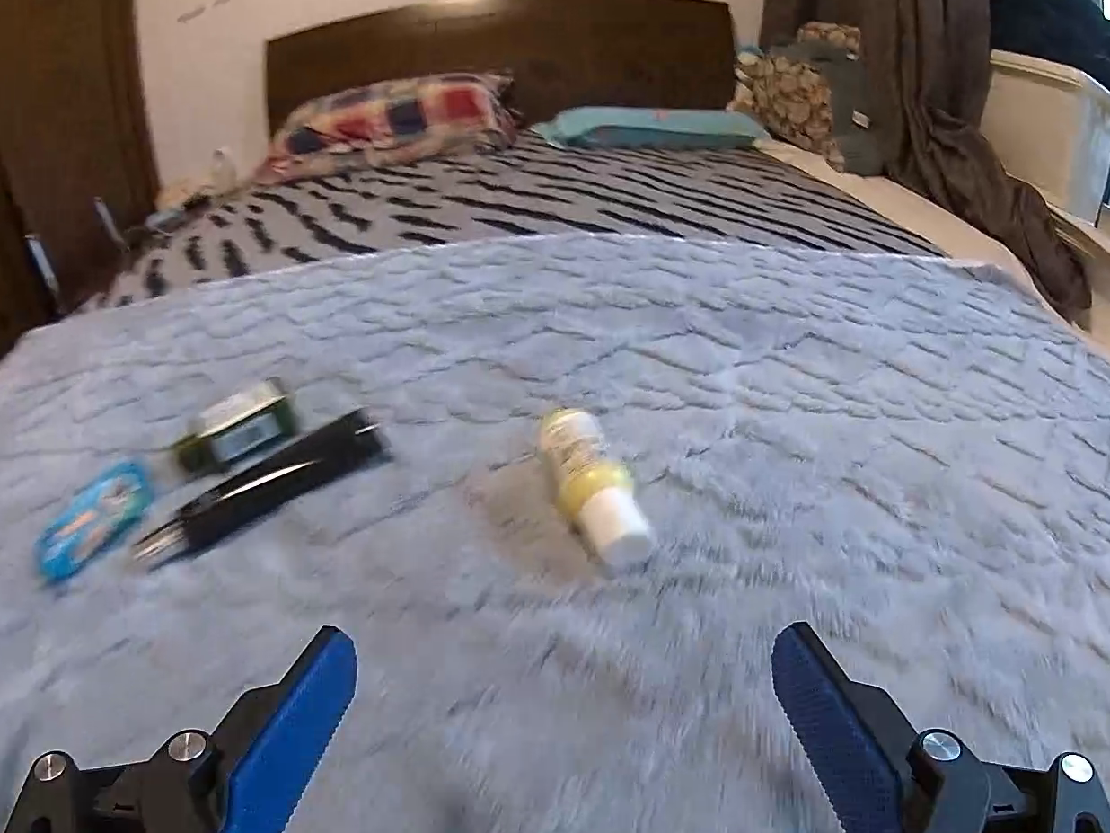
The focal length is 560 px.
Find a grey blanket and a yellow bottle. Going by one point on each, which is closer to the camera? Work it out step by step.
Grey blanket: at (562, 831), depth ≈ 13.6 cm
Yellow bottle: at (593, 487), depth ≈ 21.8 cm
Compare the depths: 13.6 < 21.8
Closer to the camera: grey blanket
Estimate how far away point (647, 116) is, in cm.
114.5
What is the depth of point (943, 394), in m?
0.32
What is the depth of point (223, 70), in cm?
119.3
